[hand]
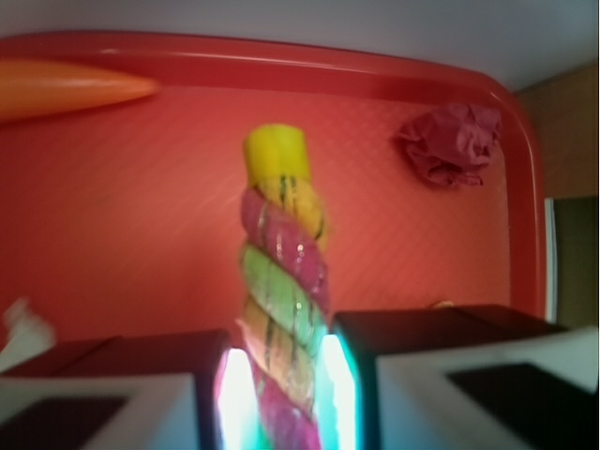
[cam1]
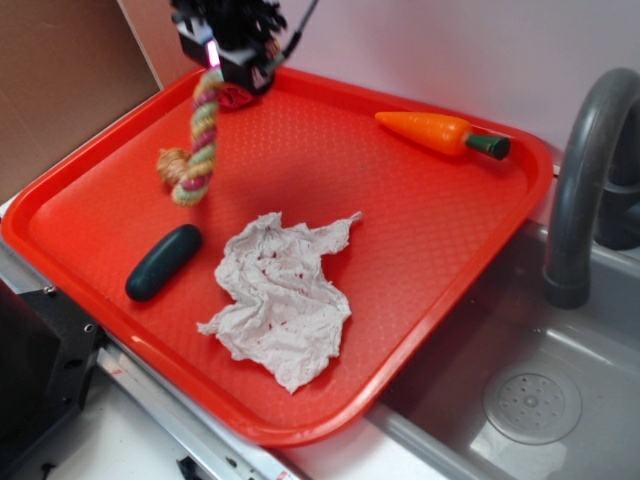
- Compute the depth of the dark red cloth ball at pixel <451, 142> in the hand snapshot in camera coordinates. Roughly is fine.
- 14 cm.
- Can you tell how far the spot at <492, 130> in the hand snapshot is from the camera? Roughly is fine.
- 14 cm.
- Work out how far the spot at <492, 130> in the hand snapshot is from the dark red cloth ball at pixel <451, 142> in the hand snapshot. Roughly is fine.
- 2 cm.
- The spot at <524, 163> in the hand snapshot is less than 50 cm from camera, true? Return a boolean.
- True
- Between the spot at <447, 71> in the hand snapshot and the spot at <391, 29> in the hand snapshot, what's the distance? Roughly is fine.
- 5 cm.
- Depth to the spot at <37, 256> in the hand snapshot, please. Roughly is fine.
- 13 cm.
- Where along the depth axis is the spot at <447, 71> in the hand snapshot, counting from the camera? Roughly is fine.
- 17 cm.
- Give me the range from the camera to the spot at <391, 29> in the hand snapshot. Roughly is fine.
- 14 cm.
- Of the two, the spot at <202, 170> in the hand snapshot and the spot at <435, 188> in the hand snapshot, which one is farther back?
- The spot at <435, 188> in the hand snapshot.
